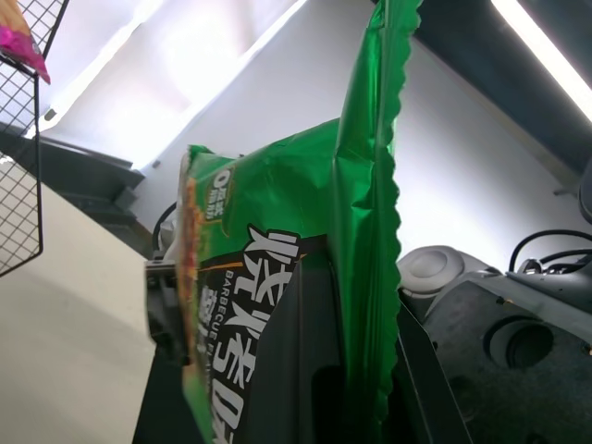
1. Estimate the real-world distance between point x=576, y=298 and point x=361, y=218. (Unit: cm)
24.2 cm
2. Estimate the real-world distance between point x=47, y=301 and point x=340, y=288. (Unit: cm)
48.1 cm
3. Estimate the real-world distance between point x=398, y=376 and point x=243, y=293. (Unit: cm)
7.1 cm
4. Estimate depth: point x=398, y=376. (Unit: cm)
6.4 cm
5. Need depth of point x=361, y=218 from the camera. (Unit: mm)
67 mm
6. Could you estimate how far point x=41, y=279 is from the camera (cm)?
45.2 cm
